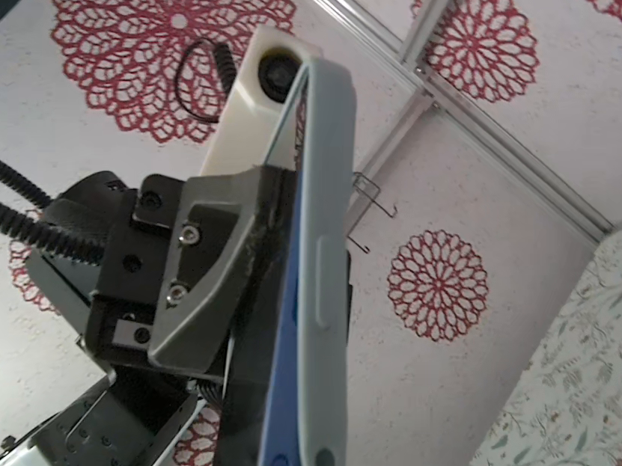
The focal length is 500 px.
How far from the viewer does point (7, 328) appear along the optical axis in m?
0.736

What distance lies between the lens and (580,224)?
2.709 ft

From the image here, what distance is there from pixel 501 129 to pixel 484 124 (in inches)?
1.16

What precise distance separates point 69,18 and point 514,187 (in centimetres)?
76.7

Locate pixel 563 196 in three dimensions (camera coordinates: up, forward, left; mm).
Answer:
(56, 821, -425)

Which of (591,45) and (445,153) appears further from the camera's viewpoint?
(445,153)

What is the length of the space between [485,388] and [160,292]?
71.5 cm

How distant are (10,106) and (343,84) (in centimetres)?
83.8

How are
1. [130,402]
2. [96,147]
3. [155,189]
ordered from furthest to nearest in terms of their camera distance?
[96,147] → [130,402] → [155,189]

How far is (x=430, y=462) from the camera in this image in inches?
29.30

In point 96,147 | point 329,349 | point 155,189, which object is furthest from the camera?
point 96,147

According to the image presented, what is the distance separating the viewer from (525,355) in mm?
791

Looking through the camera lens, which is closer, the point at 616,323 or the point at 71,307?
the point at 71,307

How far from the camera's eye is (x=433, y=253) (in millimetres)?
814

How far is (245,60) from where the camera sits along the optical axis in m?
0.213

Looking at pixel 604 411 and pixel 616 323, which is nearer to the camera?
pixel 604 411

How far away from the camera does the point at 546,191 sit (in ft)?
2.712

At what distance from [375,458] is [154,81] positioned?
25.64 inches

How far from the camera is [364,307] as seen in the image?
78.6 centimetres

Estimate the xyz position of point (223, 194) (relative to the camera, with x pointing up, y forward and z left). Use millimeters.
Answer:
(11, 164, 27)

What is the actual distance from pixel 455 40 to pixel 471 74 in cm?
6.0

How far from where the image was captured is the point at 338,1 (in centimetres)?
85.5

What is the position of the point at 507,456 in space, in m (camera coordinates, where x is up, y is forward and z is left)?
(-0.269, 0.612, -0.253)
